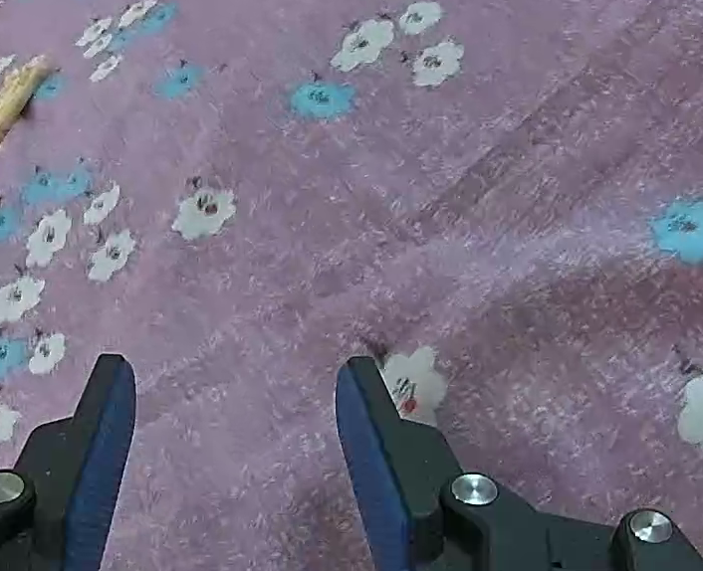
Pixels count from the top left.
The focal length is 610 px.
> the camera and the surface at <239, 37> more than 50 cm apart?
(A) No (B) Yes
A
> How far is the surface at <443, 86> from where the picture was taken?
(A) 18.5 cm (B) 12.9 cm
A
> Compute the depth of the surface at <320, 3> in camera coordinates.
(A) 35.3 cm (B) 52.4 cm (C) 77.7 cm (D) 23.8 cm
D
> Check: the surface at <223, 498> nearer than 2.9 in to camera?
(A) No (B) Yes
A
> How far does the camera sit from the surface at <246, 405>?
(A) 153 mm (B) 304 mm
A
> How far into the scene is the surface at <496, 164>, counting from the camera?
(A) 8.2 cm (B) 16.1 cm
B
